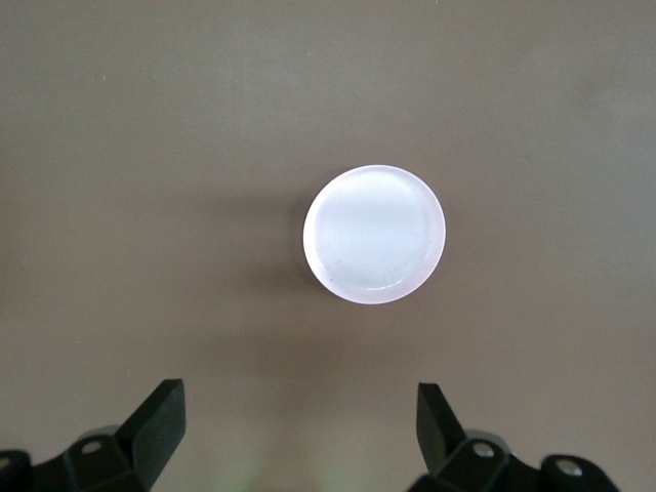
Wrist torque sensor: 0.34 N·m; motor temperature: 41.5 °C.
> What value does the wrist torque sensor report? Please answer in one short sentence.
The wrist torque sensor reports 0.34 N·m.
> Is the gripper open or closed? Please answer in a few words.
The gripper is open.
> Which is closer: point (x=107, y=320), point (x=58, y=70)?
Point (x=58, y=70)
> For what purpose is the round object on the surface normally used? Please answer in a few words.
Holding or serving food.
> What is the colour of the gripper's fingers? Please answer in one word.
Black
